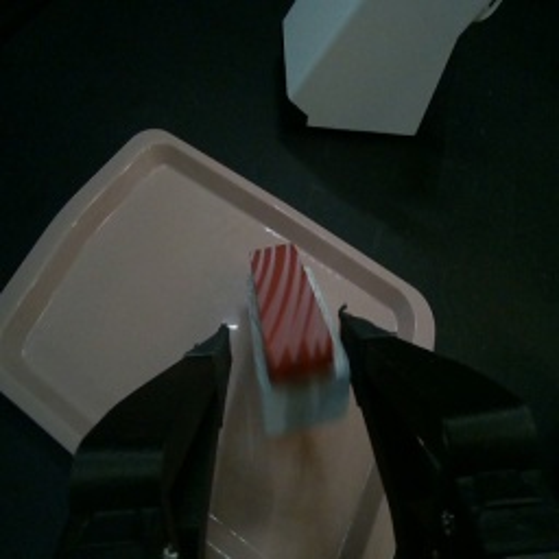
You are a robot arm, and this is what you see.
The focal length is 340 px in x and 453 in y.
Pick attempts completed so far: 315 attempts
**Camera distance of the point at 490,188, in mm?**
245 millimetres

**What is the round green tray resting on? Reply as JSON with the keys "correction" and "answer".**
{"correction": "The tray is not round or green; it is pale pinkish-beige with straight sides and rounded corners.", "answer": "a dark surface"}

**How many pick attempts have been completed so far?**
315 attempts

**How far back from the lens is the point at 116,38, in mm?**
263 millimetres

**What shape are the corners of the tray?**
The tray's corners are rounded.

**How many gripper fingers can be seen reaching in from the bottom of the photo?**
Two fingers

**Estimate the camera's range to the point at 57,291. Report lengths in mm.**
180 millimetres

